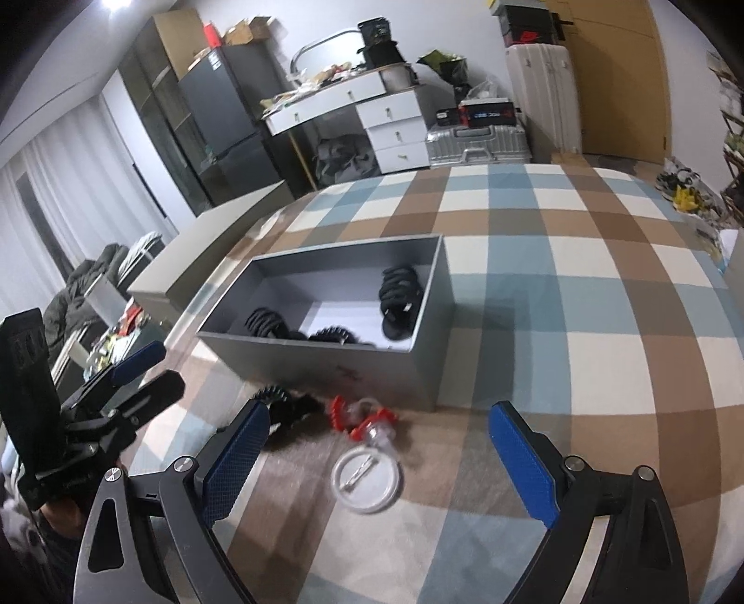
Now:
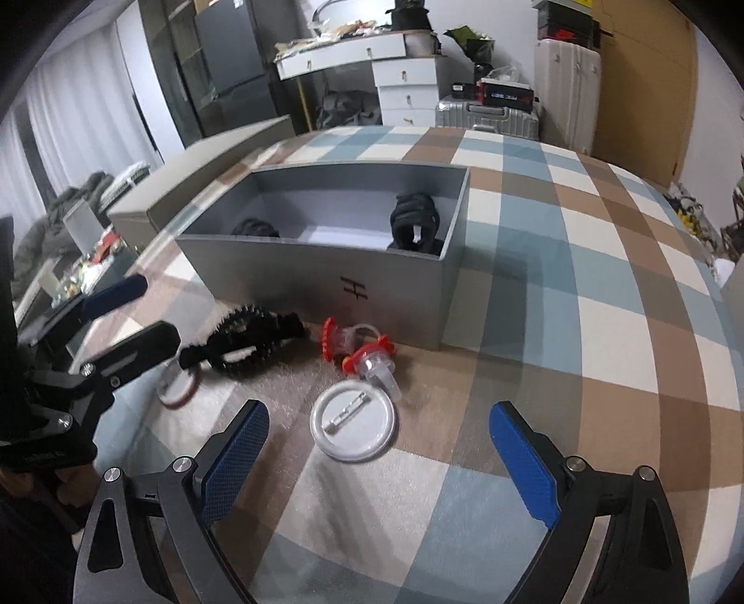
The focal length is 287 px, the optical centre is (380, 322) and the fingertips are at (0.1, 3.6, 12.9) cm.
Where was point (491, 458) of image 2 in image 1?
[485, 500]
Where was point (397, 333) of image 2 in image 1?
[395, 402]
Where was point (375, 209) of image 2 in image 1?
[368, 282]
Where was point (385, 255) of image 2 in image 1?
[368, 351]
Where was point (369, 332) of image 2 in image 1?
[372, 404]
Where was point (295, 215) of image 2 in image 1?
[300, 295]
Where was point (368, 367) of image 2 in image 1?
[372, 436]
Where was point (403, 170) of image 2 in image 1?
[384, 247]
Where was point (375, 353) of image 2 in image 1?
[377, 423]
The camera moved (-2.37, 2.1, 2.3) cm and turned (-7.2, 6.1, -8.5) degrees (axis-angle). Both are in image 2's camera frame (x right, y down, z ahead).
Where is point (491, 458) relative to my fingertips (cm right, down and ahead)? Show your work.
Match in image 1: (485, 500)
Lens distortion: significant, but it mostly cancels in the depth
With the camera's turn undone = (485, 500) rotated by (7.2, -6.1, 8.5) degrees = (424, 459)
Parallax in x = 424 - 491 = -67 px
Pixels from centre = 424 - 380 = 44 px
Depth = (focal length × move right - pixels from centre × move ahead) / parallax = (287 × (-2.37) - 44 × 2.3) / (-67) = (-680.19 - 101.2) / (-67) = -781.39 / (-67) = 11.7 cm
Right of the camera ≈ 5.2 cm
Down from the camera ≈ 6.4 cm
Offset = (right, down, depth) - fingertips = (5.2, 6.4, 11.7) - (0.1, 3.6, 12.9) = (5.1, 2.8, -1.2) cm
Between the fingers? no
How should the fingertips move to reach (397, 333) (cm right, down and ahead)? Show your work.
Match in image 1: (395, 402)
Lens distortion: small
With the camera's turn undone = (395, 402) rotated by (7.2, -6.1, 8.5) degrees = (355, 364)
Parallax in x = 355 - 397 = -42 px
Pixels from centre = 355 - 380 = -25 px
Depth = (focal length × move right - pixels from centre × move ahead) / parallax = (287 × (-2.37) - (-25) × 2.3) / (-42) = (-680.19 - (-57.5)) / (-42) = -622.69 / (-42) = 14.8 cm
Right of the camera = (x - centre x) × depth / focal length = (397 - 380) × 14.8 / 287 = 0.9 cm
Down from the camera = (y - centre y) × depth / focal length = (333 - 322) × 14.8 / 287 = 0.6 cm
Offset = (right, down, depth) - fingertips = (0.9, 0.6, 14.8) - (0.1, 3.6, 12.9) = (0.8, -3.0, 1.9) cm
Between the fingers? no
